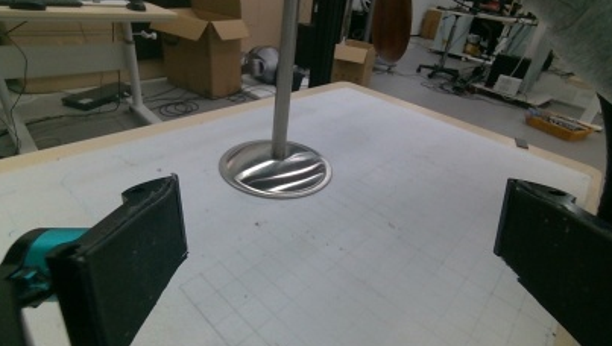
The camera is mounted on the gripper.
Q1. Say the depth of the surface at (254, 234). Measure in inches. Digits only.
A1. 13.0

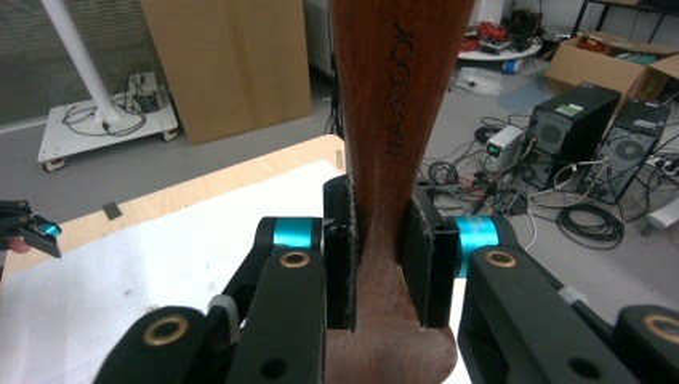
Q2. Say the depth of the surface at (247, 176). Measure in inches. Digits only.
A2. 25.5

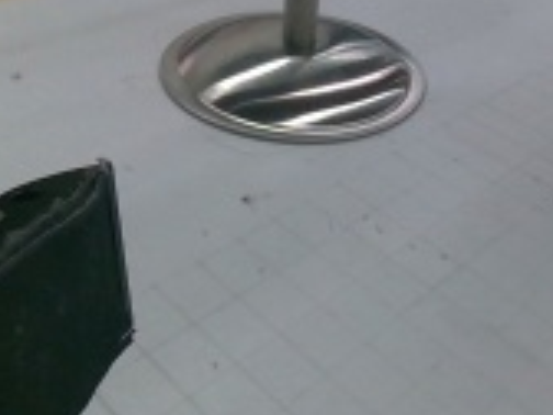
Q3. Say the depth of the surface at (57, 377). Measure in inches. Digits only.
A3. 3.1

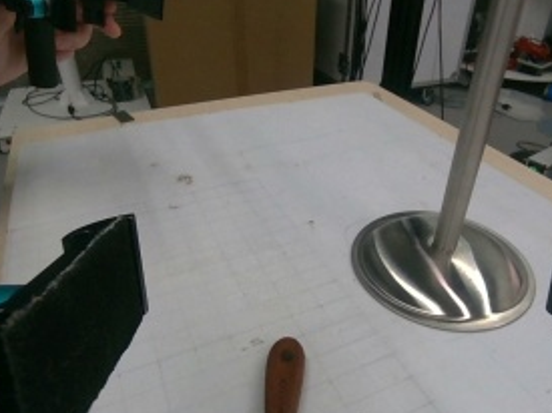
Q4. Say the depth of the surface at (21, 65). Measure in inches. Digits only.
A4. 16.0

